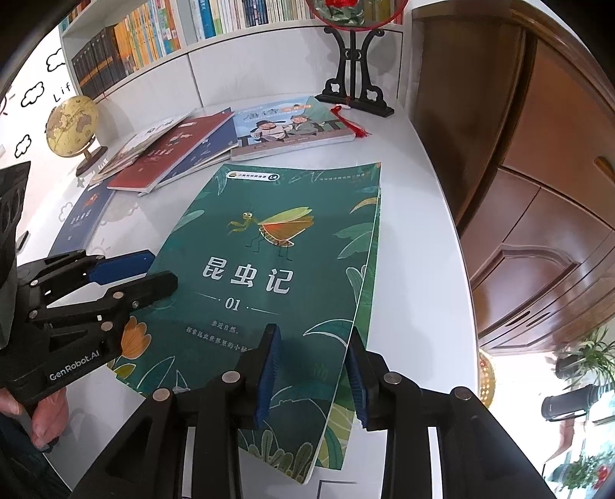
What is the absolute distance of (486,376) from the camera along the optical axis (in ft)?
1.815

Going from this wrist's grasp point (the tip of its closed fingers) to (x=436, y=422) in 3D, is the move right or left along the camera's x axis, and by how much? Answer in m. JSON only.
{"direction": "right", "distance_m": 0.043}

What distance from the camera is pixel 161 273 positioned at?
0.138m

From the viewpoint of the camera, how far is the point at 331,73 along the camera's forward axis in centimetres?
37.5

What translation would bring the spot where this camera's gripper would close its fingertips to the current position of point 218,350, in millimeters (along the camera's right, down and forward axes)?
(-56, 10, 1)

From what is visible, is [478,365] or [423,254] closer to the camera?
[478,365]

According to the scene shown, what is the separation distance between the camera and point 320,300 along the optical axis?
13.7cm

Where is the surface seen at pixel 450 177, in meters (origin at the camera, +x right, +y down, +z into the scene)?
(0.183, -0.125, 0.251)

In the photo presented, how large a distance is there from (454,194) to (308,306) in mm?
238

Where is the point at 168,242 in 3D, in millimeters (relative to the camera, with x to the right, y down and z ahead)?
(-118, -25, 172)

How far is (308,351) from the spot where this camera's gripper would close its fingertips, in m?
0.010

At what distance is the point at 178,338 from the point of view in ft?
0.437

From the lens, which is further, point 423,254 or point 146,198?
point 146,198

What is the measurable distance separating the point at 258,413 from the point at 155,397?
3.8 cm

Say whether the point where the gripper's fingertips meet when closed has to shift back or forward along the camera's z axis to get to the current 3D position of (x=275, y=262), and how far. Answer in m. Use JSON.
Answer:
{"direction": "forward", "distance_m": 0.029}

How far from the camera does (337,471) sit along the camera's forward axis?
10.4cm

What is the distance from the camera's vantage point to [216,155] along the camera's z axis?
268mm

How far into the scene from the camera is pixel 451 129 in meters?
0.232

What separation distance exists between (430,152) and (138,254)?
0.425 metres

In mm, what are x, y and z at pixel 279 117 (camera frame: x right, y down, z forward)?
(-51, -257, 329)

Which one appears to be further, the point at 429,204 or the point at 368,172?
the point at 429,204

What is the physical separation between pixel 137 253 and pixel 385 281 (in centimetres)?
19.4

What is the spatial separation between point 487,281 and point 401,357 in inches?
11.73

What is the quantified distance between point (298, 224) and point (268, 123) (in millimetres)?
253

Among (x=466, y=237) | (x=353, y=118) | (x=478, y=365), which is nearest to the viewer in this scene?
(x=478, y=365)

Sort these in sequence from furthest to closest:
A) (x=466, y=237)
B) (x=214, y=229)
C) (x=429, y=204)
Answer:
(x=466, y=237), (x=429, y=204), (x=214, y=229)

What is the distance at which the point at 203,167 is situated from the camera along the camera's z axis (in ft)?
0.899
